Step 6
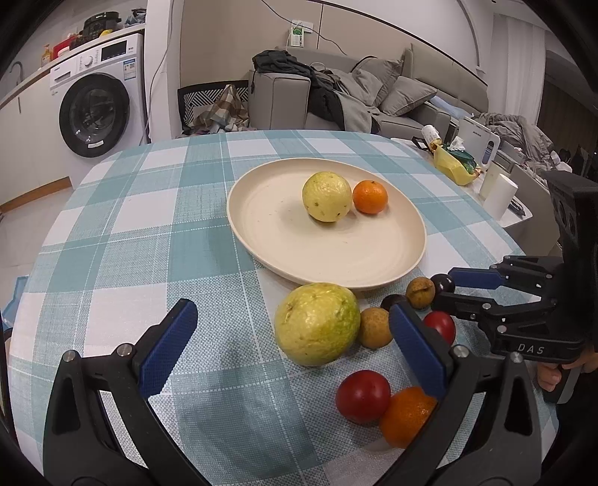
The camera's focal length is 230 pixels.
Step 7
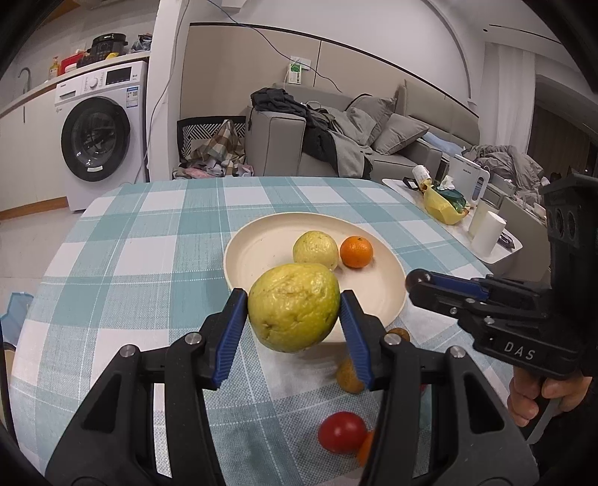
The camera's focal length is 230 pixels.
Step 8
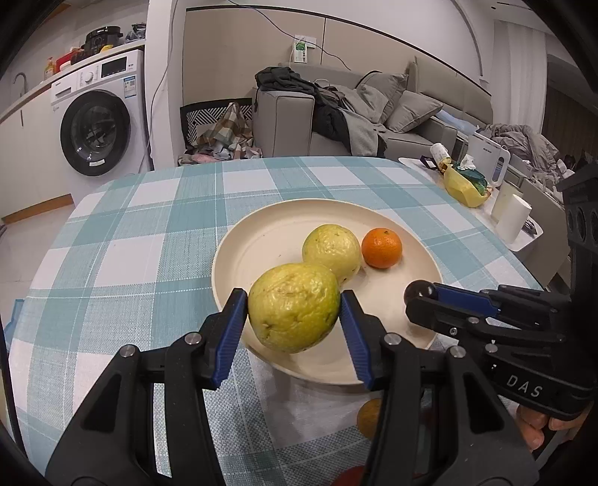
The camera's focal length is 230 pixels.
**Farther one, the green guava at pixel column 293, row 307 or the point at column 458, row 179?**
The point at column 458, row 179, I'd say.

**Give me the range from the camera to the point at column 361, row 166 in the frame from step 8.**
I'd say 432 millimetres.

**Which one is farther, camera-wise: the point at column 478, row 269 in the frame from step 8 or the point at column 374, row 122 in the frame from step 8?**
I think the point at column 374, row 122 in the frame from step 8.

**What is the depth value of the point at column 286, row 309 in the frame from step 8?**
The point at column 286, row 309 in the frame from step 8 sits about 98 millimetres away.

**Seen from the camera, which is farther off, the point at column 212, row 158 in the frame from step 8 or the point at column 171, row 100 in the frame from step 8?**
The point at column 212, row 158 in the frame from step 8 is deeper.

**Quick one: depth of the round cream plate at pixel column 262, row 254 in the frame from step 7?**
Roughly 263 millimetres.

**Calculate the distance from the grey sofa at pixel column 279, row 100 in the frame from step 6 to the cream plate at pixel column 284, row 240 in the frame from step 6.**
Around 944 millimetres, point to point.

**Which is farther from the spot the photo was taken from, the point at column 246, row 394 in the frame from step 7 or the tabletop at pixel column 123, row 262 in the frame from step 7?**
Looks like the tabletop at pixel column 123, row 262 in the frame from step 7.

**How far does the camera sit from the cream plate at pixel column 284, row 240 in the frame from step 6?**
The depth is 205 millimetres.

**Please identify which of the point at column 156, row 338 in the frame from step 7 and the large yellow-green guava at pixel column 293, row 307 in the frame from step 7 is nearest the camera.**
the large yellow-green guava at pixel column 293, row 307 in the frame from step 7

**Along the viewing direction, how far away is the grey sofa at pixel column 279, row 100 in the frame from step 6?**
Roughly 922 millimetres from the viewpoint.

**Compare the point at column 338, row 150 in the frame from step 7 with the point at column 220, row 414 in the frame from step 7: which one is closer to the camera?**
That would be the point at column 220, row 414 in the frame from step 7.

